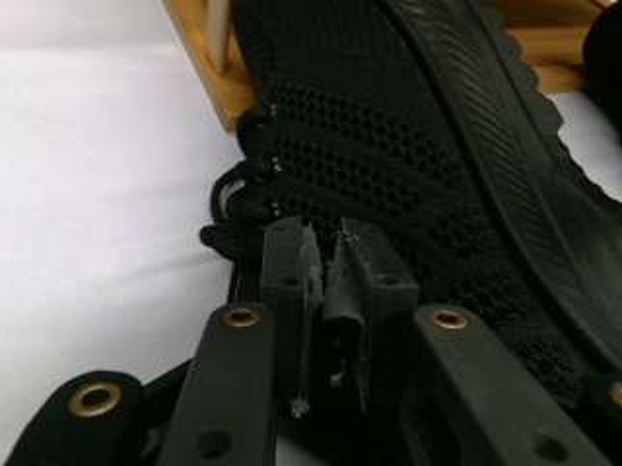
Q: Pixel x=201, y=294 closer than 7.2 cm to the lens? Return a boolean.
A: False
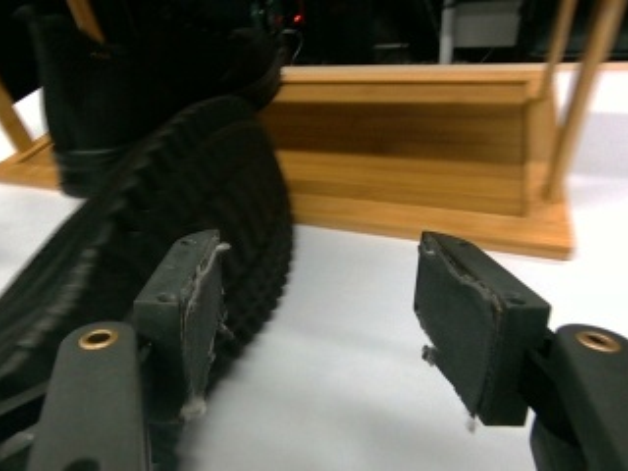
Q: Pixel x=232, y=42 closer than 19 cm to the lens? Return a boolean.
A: False
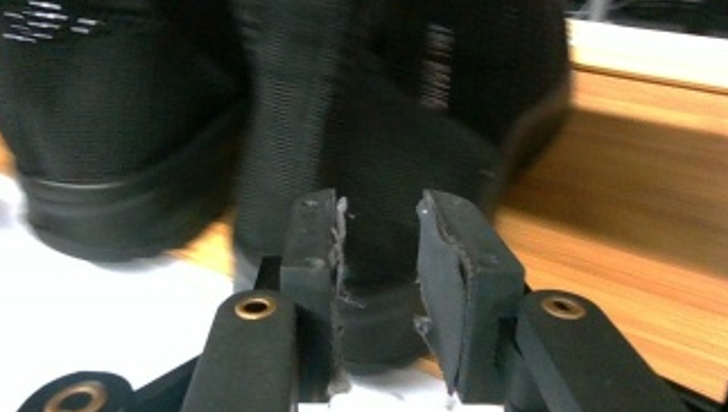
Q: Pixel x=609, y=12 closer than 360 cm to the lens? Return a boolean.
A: True
